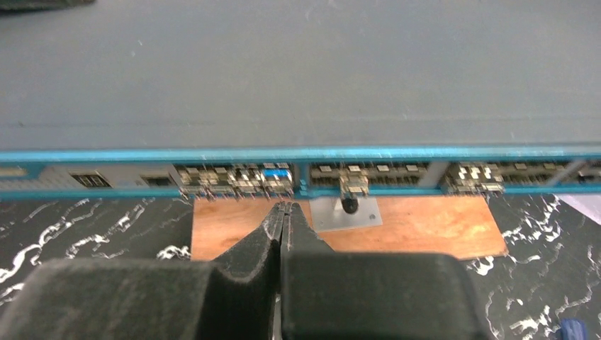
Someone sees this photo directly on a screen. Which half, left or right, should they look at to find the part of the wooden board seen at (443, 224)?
Right
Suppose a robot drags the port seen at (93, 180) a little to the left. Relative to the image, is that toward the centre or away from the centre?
Away from the centre
